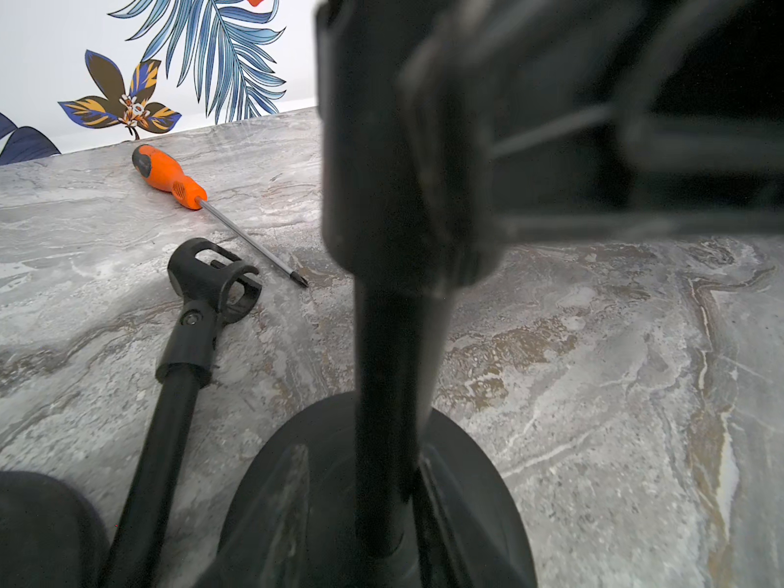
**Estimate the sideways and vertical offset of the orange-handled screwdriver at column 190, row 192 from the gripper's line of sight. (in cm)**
15.3 centimetres to the left, then 1.9 centimetres up

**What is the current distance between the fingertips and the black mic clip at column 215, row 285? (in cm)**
13.2 centimetres

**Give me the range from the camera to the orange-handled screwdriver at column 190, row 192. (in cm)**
29.5 centimetres

